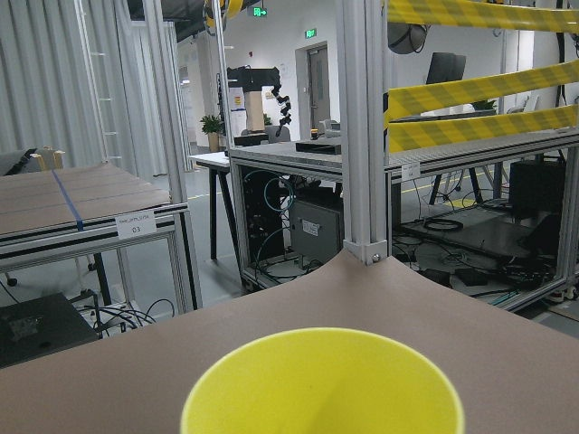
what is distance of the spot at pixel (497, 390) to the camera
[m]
About 0.247 metres.
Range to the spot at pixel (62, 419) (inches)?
About 10.0 inches.
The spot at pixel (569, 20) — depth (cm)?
About 171.2 centimetres.
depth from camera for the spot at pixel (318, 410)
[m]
About 0.217 metres.
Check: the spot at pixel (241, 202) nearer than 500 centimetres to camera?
Yes.
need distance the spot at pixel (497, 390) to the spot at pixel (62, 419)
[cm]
About 26.2 centimetres.
